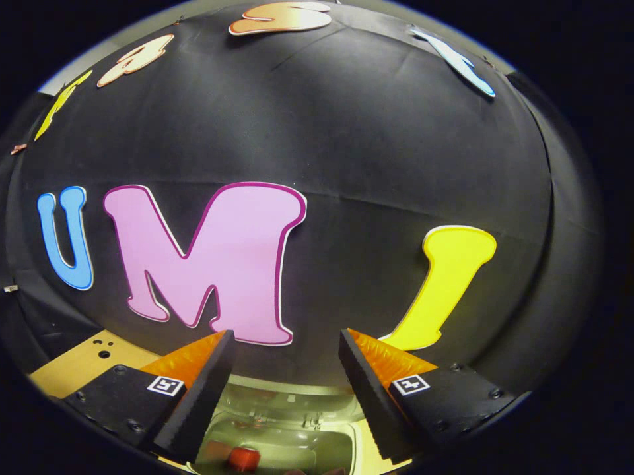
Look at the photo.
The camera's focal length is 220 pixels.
1. Check whether the distance from the camera to the surface at (225, 251) is below 10 centimeters. Yes or no?
no
2. Find the depth of the surface at (415, 152).
24.0 centimeters
3. Give the depth of the surface at (356, 322) relative to the camera.
30.9 centimeters
4. How far back from the lens is the surface at (202, 336)?
31.6 centimeters
